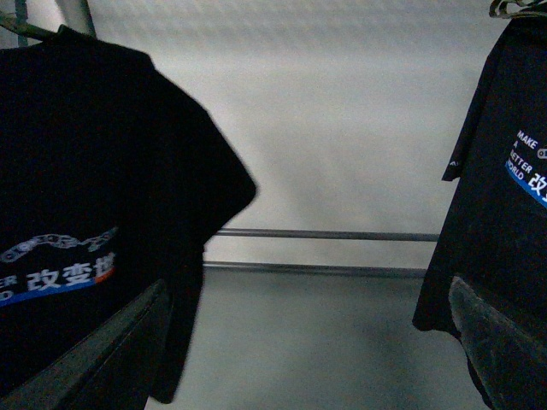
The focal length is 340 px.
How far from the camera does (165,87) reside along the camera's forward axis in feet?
1.17

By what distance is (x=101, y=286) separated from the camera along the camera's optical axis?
42.3 centimetres

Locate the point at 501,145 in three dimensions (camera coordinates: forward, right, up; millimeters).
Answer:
(639, 431, 121)

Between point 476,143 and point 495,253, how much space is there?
226 millimetres

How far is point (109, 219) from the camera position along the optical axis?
0.40m

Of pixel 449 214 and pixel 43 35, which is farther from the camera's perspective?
pixel 449 214

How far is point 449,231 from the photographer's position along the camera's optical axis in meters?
0.80

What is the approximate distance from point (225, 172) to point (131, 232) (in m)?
0.14

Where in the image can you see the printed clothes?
[86,171]

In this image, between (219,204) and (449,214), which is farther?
(449,214)

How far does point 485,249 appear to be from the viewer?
73.0cm

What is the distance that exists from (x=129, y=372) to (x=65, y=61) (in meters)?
0.34

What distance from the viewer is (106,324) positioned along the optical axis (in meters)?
0.08

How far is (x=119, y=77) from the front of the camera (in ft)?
1.10

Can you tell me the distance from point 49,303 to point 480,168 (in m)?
0.77

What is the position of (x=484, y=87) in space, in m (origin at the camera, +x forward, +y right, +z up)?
(0.643, 0.401, 0.232)

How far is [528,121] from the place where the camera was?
557 mm

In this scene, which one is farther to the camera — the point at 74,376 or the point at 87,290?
the point at 87,290
